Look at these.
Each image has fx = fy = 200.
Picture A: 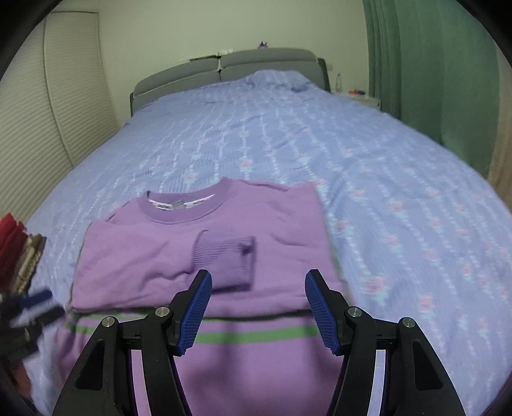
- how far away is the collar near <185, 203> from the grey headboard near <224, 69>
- 1.684 metres
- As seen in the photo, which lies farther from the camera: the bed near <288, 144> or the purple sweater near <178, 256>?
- The bed
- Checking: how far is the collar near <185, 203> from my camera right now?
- 0.278 metres
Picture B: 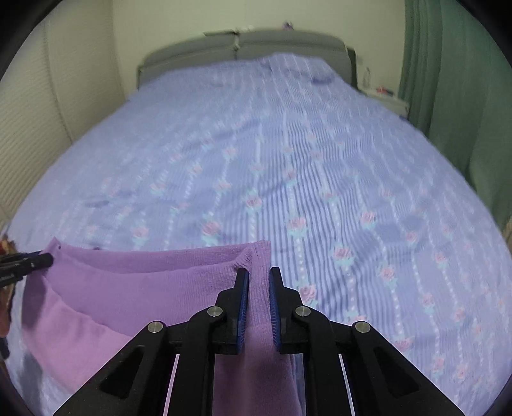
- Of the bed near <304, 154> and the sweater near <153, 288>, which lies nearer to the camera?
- The sweater
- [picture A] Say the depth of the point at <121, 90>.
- 1.458 metres
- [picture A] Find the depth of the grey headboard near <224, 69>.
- 1.341 metres
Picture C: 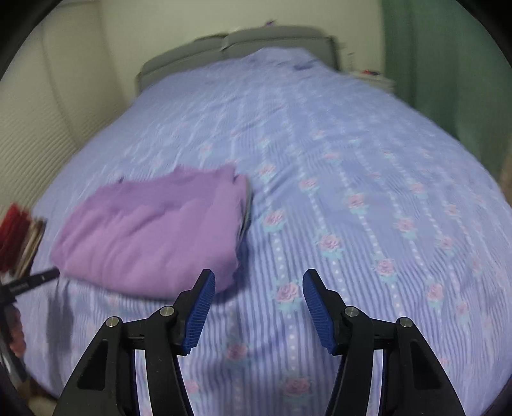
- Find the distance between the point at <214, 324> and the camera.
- 0.153 metres
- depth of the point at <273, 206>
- 0.230 metres
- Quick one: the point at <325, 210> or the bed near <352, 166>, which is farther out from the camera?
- The bed near <352, 166>
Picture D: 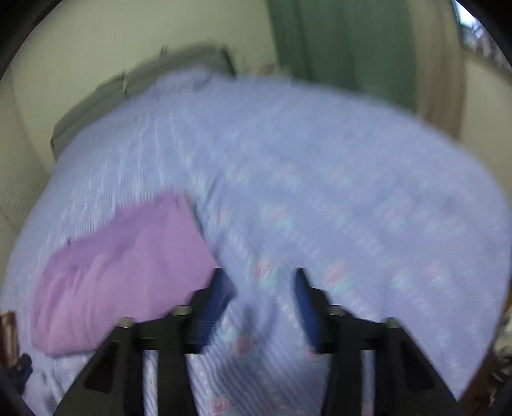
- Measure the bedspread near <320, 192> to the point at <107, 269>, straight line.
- 0.289 metres
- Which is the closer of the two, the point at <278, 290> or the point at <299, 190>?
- The point at <278, 290>
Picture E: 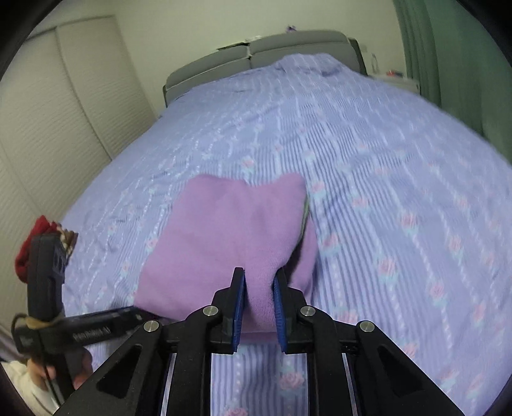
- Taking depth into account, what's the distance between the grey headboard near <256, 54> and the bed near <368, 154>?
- 1.638 metres
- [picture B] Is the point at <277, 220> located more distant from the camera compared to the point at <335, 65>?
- Nope
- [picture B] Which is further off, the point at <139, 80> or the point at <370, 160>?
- The point at <139, 80>
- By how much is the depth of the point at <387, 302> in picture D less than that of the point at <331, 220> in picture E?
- 0.070 metres
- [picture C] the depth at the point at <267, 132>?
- 0.339 metres
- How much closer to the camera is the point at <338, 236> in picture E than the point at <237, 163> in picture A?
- 0.151 metres
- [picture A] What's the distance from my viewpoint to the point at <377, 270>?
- 0.175 metres
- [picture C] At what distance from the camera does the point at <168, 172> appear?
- 0.305 metres
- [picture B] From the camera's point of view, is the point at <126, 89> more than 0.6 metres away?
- Yep
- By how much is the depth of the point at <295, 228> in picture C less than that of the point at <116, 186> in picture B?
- 0.097 metres
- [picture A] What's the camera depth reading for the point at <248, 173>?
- 0.320 metres
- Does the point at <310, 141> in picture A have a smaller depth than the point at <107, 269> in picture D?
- Nope
